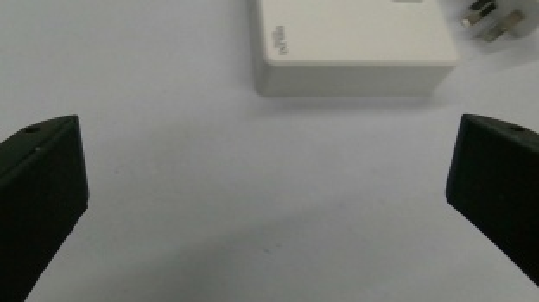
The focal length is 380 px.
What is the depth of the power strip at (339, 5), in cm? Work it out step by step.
Actual span ≈ 8.5 cm
Edges: (250, 7), (435, 4)
Apparent span = √((435 - 250)² + (7 - 4)²) = 185 px
Depth = focal length × actual span / apparent span = 380 × 8.5 / 185 = 17.5 cm
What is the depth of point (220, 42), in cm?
18.4
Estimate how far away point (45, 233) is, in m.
0.07
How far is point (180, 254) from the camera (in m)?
0.14
